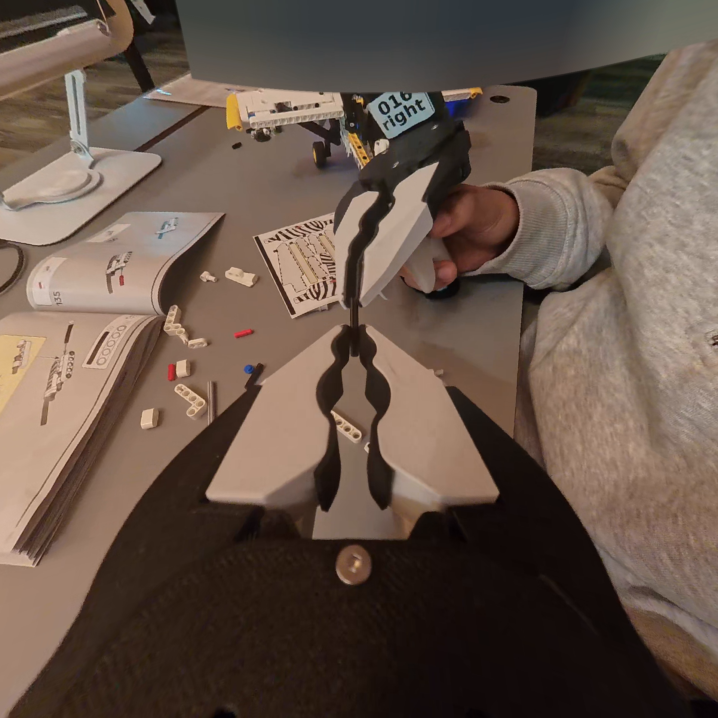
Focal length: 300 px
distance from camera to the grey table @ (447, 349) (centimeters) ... 26.0
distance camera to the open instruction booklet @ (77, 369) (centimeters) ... 23.5
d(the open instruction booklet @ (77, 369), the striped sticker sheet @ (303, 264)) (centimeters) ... 21.0
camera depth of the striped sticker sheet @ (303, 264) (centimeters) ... 31.9
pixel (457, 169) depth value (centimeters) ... 17.2
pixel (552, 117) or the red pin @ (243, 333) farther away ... pixel (552, 117)
